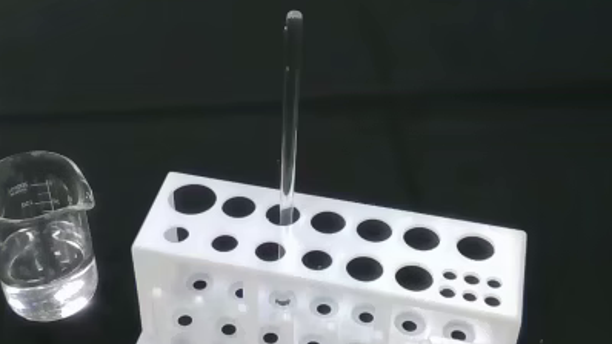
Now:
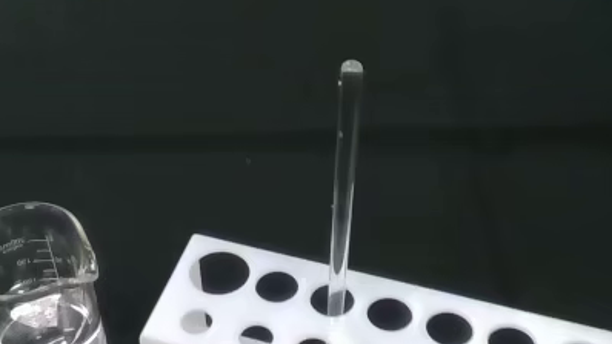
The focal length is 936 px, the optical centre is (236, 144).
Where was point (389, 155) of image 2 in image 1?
[324, 119]
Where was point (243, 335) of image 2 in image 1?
[214, 242]
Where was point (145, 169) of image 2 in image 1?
[119, 136]
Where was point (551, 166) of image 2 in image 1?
[456, 123]
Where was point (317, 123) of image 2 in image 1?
[263, 95]
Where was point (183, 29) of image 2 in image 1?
[144, 23]
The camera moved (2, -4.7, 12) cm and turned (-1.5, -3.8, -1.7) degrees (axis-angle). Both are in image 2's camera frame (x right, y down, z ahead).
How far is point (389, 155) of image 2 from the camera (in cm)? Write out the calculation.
Same point in image 1: (324, 119)
Lens distortion: small
With the camera's turn undone = (324, 119) rotated by (1.5, 3.8, 1.7) degrees = (388, 98)
Disparity in y = 98 - 155 = -57 px
Pixels from centre = 98 - 144 = -46 px
Depth = (focal length * move down - pixels from centre * move ahead) / disparity = (936 * (-4.7) - (-46) * 12) / (-57) = (-4399.2 - (-552)) / (-57) = -3847.2 / (-57) = 67.5 cm
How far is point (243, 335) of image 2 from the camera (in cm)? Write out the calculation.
Same point in image 1: (214, 242)
Lens distortion: small
With the camera's turn undone = (214, 242) rotated by (1.5, 3.8, 1.7) degrees = (274, 218)
Disparity in y = 218 - 335 = -117 px
Pixels from centre = 218 - 144 = 74 px
Depth = (focal length * move down - pixels from centre * move ahead) / disparity = (936 * (-4.7) - 74 * 12) / (-117) = (-4399.2 - 888) / (-117) = -5287.2 / (-117) = 45.2 cm
